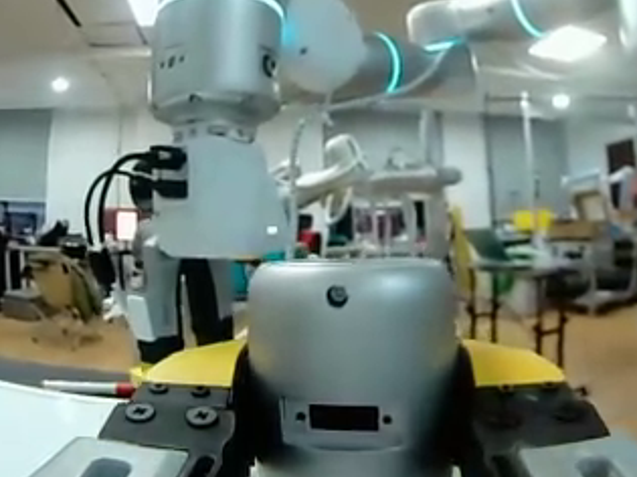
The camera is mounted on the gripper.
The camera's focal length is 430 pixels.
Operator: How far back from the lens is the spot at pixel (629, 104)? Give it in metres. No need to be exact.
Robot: 4.24m
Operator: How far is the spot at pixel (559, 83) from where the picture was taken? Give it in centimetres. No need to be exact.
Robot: 411cm
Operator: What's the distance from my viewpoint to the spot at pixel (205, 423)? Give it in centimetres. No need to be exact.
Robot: 7cm
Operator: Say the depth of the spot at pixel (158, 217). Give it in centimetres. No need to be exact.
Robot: 27cm
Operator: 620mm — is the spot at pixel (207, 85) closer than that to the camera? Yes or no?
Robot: yes
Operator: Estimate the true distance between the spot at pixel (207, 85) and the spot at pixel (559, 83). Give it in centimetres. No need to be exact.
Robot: 504cm
